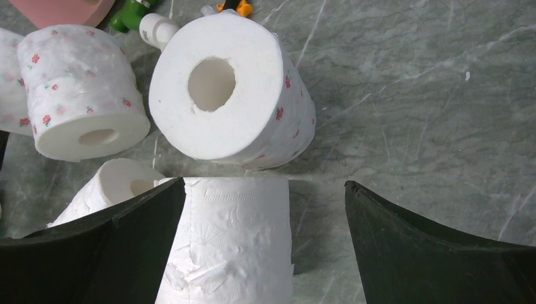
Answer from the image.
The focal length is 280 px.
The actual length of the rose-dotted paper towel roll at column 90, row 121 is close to 6 inches.
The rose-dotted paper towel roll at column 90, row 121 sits 11 inches from the camera.
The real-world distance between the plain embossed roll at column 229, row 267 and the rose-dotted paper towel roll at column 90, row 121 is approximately 8 inches.
